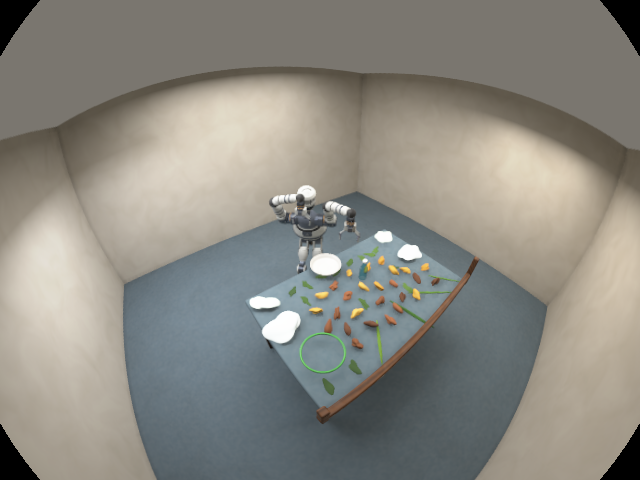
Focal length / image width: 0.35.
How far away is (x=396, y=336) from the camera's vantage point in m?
1.327

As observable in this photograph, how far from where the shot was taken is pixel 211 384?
163.3 centimetres

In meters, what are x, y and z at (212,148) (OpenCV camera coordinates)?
(-1.487, -1.266, 2.650)

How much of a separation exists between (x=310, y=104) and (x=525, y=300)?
4585 mm

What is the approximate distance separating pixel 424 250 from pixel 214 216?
3.317m

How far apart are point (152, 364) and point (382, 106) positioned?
512.2 cm

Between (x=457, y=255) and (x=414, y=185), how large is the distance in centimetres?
143.1

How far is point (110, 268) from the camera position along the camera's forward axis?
2.233 metres

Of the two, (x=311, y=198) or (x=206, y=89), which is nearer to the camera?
(x=311, y=198)

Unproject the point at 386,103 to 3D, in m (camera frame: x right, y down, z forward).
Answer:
(1.187, -2.437, 3.331)

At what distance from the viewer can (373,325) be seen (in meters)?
1.363

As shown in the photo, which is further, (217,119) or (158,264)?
(158,264)

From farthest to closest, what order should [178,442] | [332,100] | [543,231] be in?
[332,100]
[543,231]
[178,442]

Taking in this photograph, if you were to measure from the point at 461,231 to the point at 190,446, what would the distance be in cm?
447.3

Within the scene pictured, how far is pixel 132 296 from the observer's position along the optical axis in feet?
7.832

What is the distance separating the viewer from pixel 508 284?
8.215 feet

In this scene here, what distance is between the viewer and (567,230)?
63.19 inches

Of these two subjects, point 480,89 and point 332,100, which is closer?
point 480,89

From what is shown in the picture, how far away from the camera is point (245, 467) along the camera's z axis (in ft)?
3.390

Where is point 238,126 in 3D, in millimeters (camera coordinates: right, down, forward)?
(-1151, -1603, 2714)

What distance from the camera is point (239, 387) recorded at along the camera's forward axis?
1649 mm

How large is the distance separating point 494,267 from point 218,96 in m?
4.807

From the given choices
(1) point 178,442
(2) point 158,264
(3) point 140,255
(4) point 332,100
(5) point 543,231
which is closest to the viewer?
(1) point 178,442
